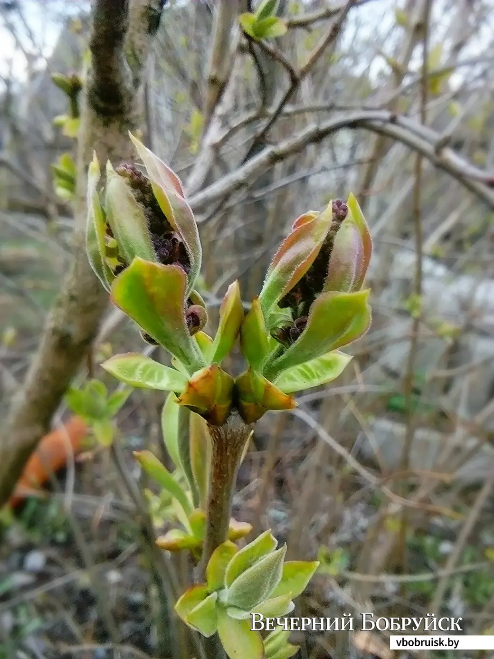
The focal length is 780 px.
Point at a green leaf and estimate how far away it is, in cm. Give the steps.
Pixel: (174, 207)
Edge pixels: (130, 133), (195, 282)
Apparent size = √((195 - 130)² + (282 - 133)²) = 163 px
Real size ≈ 2.7 cm
Distance from the camera = focal length × real size / apparent size = 780 × 2.7 / 163 = 12.9 cm
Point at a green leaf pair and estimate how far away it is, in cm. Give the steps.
Pixel: (197, 534)
Edge pixels: (156, 541), (251, 524)
Apparent size = √((251 - 156)² + (541 - 524)²) = 97 px
Real size ≈ 2.0 cm
Distance from the camera = focal length × real size / apparent size = 780 × 2.0 / 97 = 16.1 cm
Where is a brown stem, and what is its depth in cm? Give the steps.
Pixel: (223, 480)
Edge pixels: (203, 578), (234, 410)
Apparent size = √((234 - 203)² + (578 - 410)²) = 171 px
Real size ≈ 3.1 cm
Distance from the camera = focal length × real size / apparent size = 780 × 3.1 / 171 = 14.1 cm
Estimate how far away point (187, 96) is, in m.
0.236
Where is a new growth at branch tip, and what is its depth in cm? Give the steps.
Pixel: (177, 311)
Edge pixels: (86, 232), (349, 357)
Apparent size = √((349 - 86)² + (357 - 232)²) = 291 px
Real size ≈ 4.9 cm
Distance from the camera = focal length × real size / apparent size = 780 × 4.9 / 291 = 13.1 cm
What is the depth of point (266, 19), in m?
0.204
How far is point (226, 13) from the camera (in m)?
0.219
